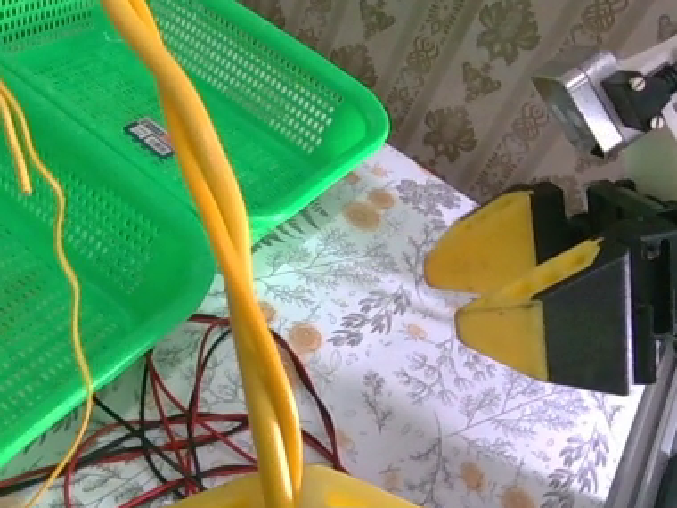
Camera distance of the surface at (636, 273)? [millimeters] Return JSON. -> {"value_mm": 267}
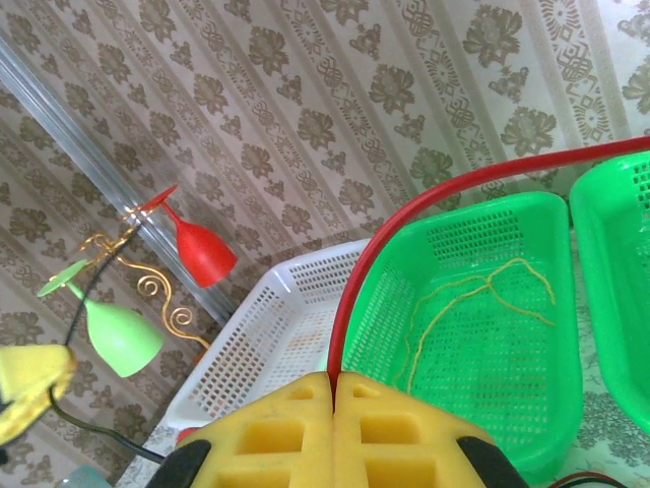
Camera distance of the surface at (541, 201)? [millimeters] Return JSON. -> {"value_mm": 499}
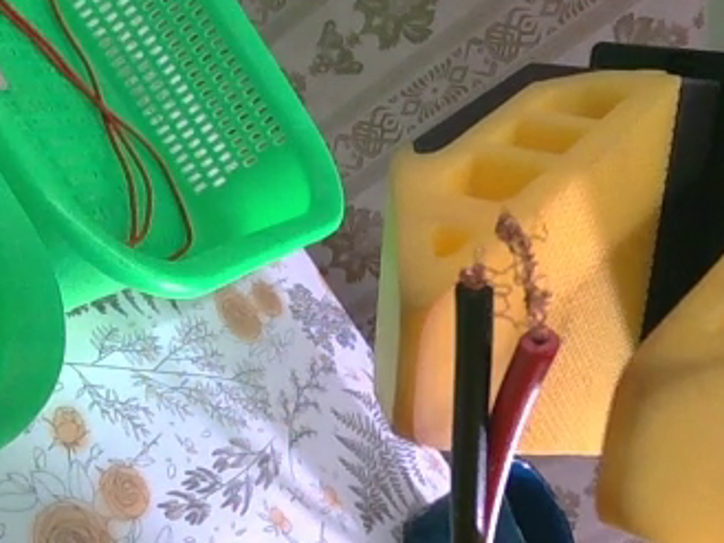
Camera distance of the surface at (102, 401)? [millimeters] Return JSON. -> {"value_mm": 428}
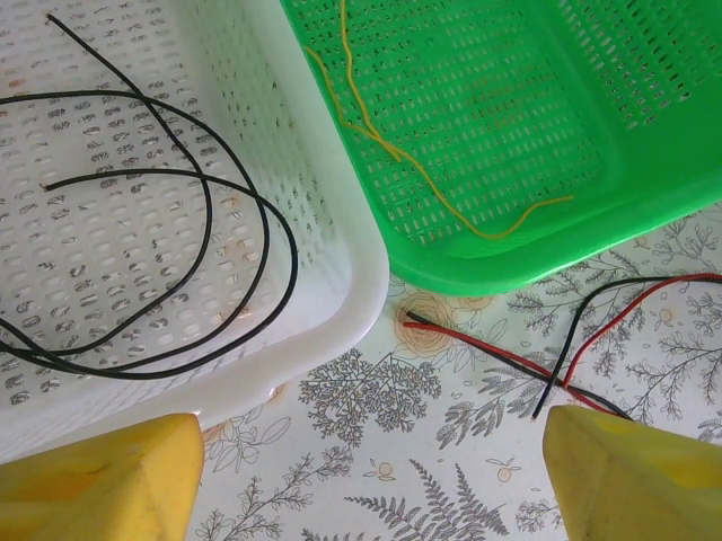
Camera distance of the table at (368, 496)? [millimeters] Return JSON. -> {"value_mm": 253}
